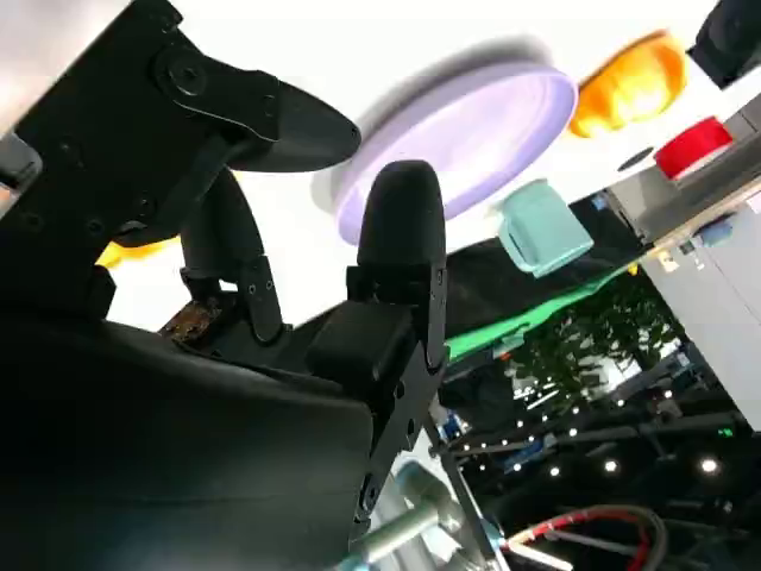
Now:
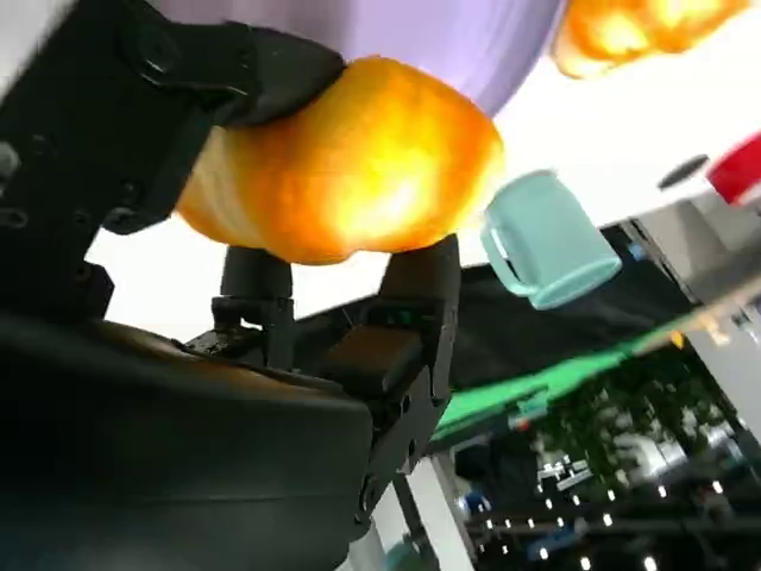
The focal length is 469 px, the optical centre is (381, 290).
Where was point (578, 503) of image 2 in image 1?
[546, 420]
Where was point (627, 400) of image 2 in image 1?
[590, 325]
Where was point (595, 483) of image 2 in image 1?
[561, 400]
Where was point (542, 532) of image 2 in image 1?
[515, 449]
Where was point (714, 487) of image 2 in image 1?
[665, 394]
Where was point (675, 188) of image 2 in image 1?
[630, 169]
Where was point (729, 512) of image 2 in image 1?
[677, 414]
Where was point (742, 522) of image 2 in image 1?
[688, 421]
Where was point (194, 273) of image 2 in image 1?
[310, 276]
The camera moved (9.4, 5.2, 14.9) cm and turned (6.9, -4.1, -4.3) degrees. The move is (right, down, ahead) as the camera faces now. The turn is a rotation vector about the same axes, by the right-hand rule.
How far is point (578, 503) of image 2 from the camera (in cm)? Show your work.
In image 1: (546, 420)
Lens distortion: small
With the camera's turn undone = (546, 420) rotated by (-6.9, 4.1, 4.3) degrees = (580, 502)
Shift in x = 580 - 578 = 2 px, too small to triangulate
Depth ~ 405.4 cm
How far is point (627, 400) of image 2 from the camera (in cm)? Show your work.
In image 1: (590, 325)
Lens distortion: small
With the camera's turn undone = (590, 325) rotated by (-6.9, 4.1, 4.3) degrees = (630, 403)
Shift in x = 630 - 627 = 3 px, too small to triangulate
Depth ~ 355.6 cm
